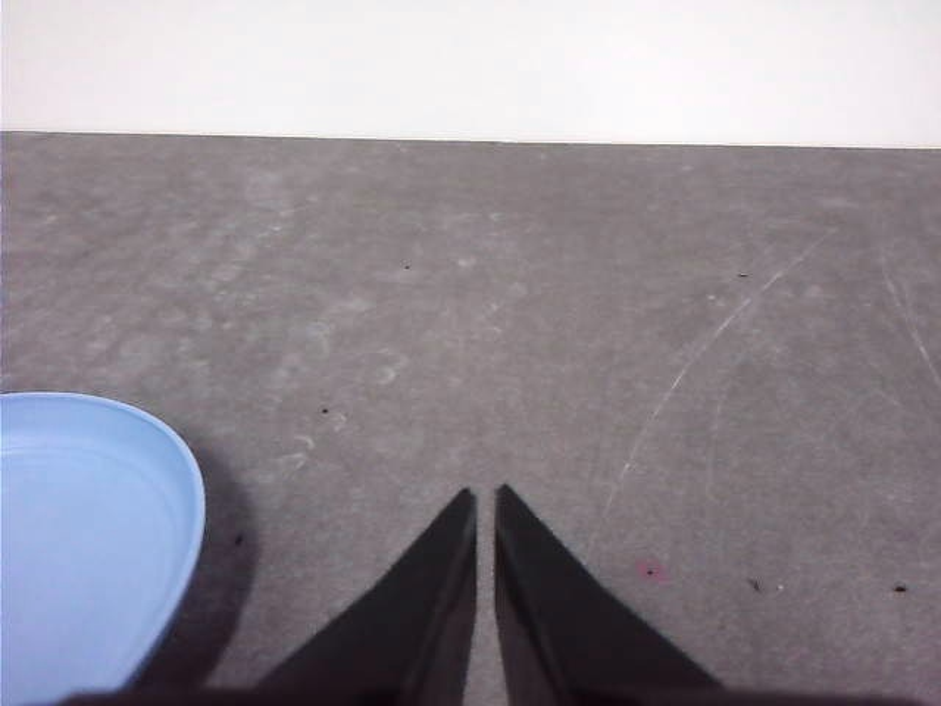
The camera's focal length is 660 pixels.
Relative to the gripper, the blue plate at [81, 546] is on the left.
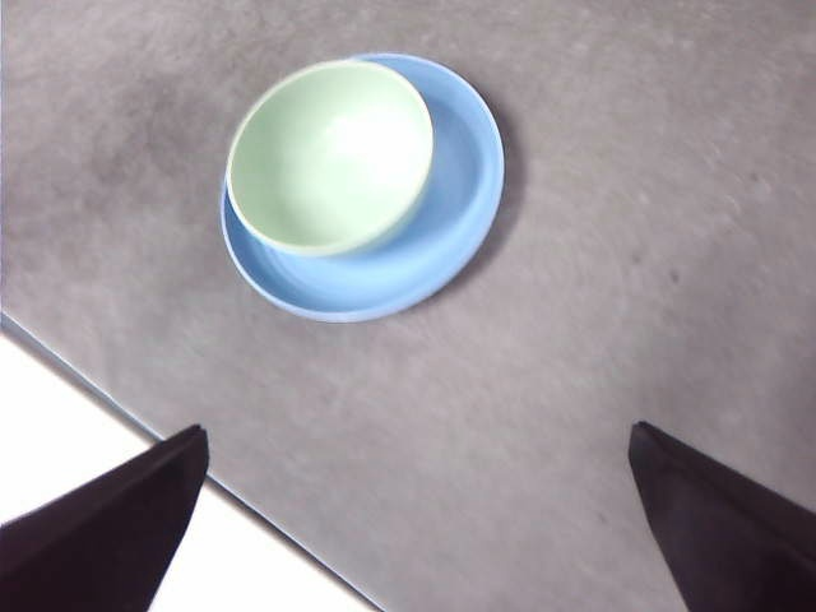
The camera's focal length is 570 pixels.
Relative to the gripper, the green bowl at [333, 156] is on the left.
